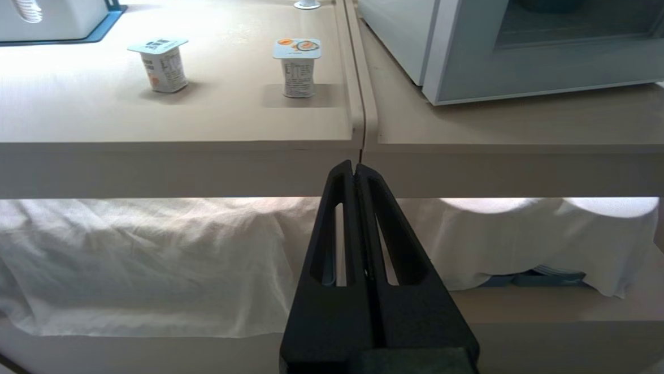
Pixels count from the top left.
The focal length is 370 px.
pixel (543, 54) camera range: 470 millimeters
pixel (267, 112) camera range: 478 millimeters
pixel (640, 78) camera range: 531 millimeters
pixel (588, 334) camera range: 869 millimeters
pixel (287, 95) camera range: 508 millimeters
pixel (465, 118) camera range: 484 millimeters
